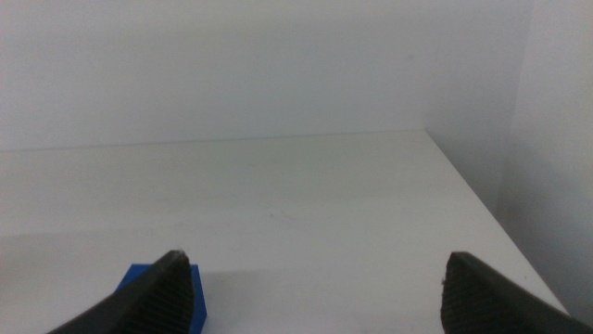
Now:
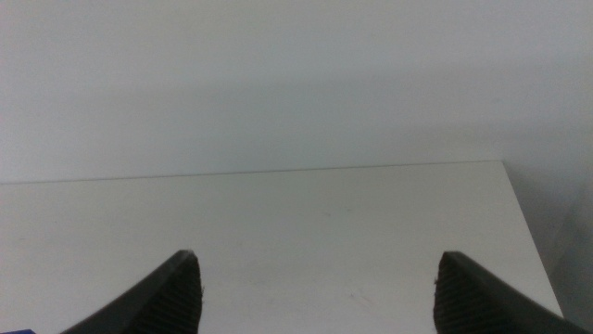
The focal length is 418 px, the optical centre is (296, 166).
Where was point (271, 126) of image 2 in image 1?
[198, 86]
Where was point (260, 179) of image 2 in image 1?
[183, 150]
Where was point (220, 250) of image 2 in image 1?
[127, 196]
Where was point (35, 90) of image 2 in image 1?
out of view
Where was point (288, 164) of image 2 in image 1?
[215, 137]
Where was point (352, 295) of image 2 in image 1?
[273, 220]
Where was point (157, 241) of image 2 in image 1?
[54, 191]
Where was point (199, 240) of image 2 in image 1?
[104, 190]
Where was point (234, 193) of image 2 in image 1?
[153, 159]
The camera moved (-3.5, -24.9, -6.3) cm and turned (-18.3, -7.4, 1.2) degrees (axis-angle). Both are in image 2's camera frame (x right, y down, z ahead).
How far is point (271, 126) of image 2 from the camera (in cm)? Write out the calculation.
Match in image 1: (198, 86)
Lens distortion: small
Corrected for the turn = (198, 86) rotated by (18.3, 7.4, -1.2) degrees = (242, -61)
Parallax in y = -61 - 126 = -187 px
Pixels from centre = -61 - 166 = -227 px
Depth = (focal length × move down - pixels from centre × move ahead) / parallax = (418 × (-24.9) - (-227) × (-6.3)) / (-187) = (-10408.2 - 1430.1) / (-187) = -11838.3 / (-187) = 63.3 cm
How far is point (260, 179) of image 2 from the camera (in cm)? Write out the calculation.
Match in image 1: (183, 150)
Lens distortion: small
Corrected for the turn = (183, 150) rotated by (18.3, 7.4, -1.2) degrees = (233, 14)
Parallax in y = 14 - 179 = -165 px
Pixels from centre = 14 - 166 = -152 px
Depth = (focal length × move down - pixels from centre × move ahead) / parallax = (418 × (-24.9) - (-152) × (-6.3)) / (-165) = (-10408.2 - 957.6) / (-165) = -11365.8 / (-165) = 68.9 cm
